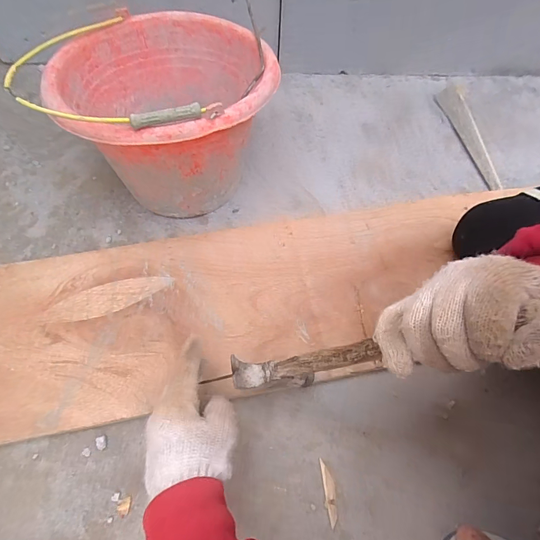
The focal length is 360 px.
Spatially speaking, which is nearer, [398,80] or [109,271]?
[109,271]

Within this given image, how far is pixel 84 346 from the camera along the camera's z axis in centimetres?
44.9

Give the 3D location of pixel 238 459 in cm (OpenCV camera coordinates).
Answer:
(-3.6, 21.3, 40.6)

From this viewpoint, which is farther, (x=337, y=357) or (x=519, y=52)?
(x=519, y=52)

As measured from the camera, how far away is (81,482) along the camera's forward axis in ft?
1.284

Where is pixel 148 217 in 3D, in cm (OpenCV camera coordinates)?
(-19.5, -8.3, 57.4)

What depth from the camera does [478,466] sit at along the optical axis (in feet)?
1.351

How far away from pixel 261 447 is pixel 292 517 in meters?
0.075

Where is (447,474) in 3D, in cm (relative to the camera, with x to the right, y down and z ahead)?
(19.8, 22.9, 40.9)

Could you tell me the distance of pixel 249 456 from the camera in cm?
40.9

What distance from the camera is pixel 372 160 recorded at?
659 millimetres

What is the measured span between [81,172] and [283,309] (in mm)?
427

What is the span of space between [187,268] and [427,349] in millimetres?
345

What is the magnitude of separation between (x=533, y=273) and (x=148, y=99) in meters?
0.586

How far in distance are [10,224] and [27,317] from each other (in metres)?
0.192

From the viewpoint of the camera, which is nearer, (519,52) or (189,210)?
(189,210)

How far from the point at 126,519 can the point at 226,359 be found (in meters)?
0.192

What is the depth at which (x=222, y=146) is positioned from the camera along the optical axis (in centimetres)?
47.2

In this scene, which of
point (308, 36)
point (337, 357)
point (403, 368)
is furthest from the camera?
point (308, 36)

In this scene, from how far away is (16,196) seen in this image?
0.588 meters

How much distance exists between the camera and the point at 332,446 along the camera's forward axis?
1.379 ft

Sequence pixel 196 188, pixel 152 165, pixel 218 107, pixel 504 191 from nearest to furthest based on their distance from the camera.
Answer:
pixel 218 107 < pixel 152 165 < pixel 196 188 < pixel 504 191

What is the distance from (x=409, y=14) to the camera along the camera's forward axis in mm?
695
